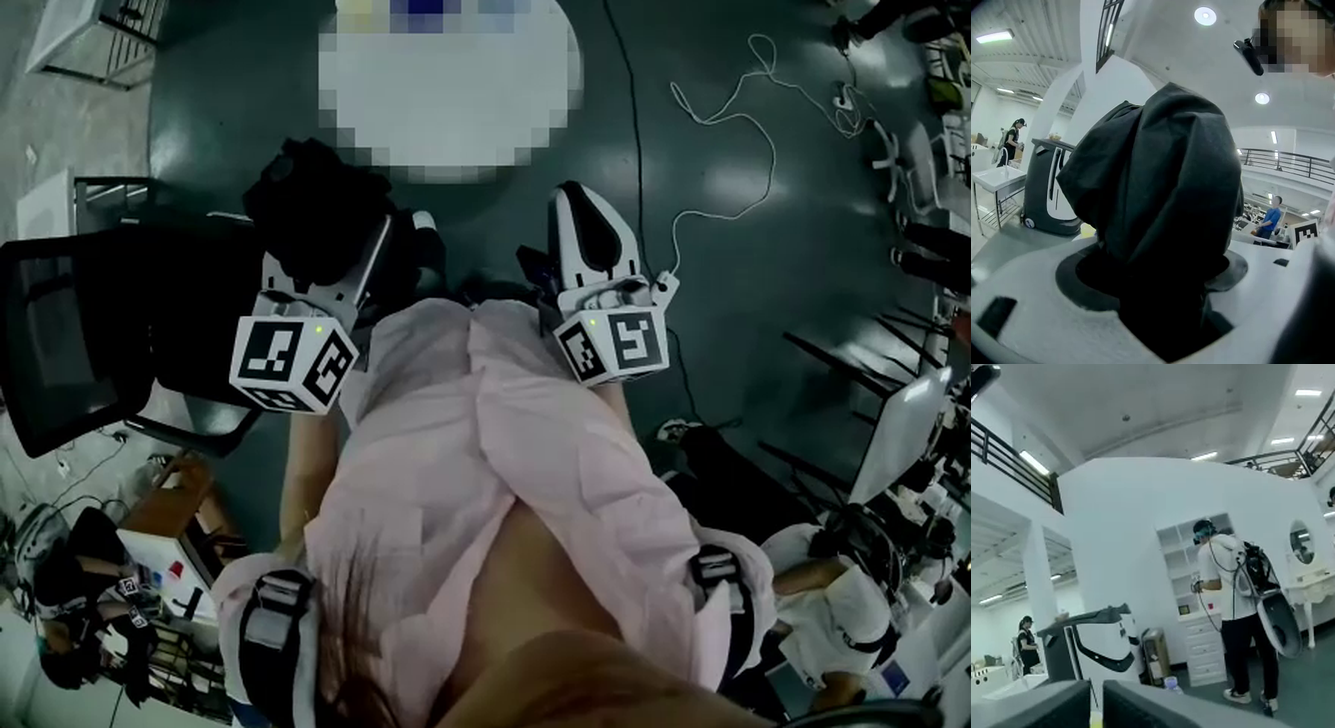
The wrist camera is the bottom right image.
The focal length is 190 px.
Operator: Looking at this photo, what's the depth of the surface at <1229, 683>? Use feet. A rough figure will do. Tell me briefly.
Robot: Somewhere near 5 feet.
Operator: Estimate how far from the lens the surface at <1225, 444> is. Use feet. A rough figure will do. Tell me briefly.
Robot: It's roughly 24 feet from the lens.
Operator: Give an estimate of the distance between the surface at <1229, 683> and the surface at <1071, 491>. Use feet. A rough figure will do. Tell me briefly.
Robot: They're about 12 feet apart.
